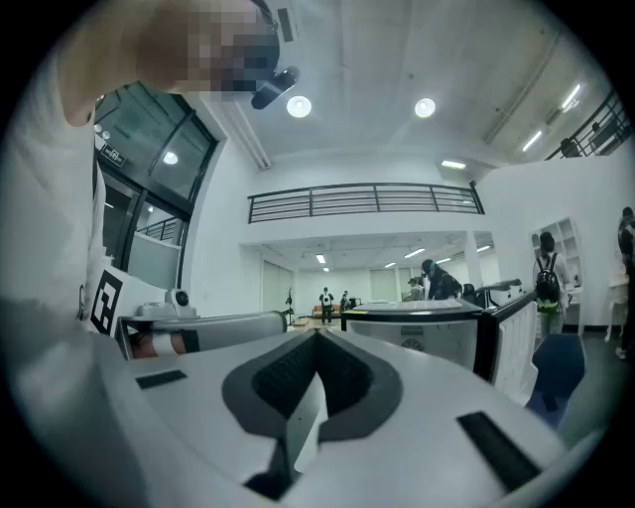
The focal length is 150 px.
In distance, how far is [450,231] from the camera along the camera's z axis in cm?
280.4

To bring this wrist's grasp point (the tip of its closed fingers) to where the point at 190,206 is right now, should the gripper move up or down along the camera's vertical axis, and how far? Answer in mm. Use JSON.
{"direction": "up", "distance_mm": 900}

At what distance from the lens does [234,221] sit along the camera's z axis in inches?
121.45

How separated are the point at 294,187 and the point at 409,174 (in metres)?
3.18

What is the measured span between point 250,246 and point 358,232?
277.1 centimetres

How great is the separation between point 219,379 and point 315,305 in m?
7.95

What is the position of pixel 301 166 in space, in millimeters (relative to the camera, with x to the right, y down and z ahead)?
(-565, -2515, 3834)

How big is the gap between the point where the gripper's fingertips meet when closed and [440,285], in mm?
2242

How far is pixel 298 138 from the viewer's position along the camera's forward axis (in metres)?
3.33

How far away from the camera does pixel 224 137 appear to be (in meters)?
2.53

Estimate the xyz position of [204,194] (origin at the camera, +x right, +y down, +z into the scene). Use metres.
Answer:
(-2.122, -1.094, 2.204)

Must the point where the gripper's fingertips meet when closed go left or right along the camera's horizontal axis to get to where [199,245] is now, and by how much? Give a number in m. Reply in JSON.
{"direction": "left", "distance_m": 2.043}

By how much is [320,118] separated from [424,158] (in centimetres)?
330.9

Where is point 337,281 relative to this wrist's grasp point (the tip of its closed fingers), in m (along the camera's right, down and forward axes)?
(0.887, 1.342, 7.587)

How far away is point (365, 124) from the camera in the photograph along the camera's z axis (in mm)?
2984

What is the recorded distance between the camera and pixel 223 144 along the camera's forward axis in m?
2.51

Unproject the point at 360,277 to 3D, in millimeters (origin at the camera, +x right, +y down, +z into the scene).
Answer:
(2069, 1182, 7580)

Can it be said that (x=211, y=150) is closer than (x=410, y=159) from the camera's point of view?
Yes

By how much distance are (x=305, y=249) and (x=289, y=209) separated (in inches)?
68.62

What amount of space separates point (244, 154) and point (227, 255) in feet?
9.09

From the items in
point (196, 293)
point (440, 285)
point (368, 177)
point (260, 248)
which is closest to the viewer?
point (440, 285)

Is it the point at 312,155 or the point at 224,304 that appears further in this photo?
the point at 312,155

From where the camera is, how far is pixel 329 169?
3.70 meters

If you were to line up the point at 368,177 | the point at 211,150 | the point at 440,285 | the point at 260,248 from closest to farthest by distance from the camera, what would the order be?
the point at 440,285 < the point at 211,150 < the point at 368,177 < the point at 260,248

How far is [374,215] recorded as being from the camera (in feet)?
9.95

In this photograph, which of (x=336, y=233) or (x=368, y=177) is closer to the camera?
(x=336, y=233)

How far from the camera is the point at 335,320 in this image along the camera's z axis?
712.0 centimetres
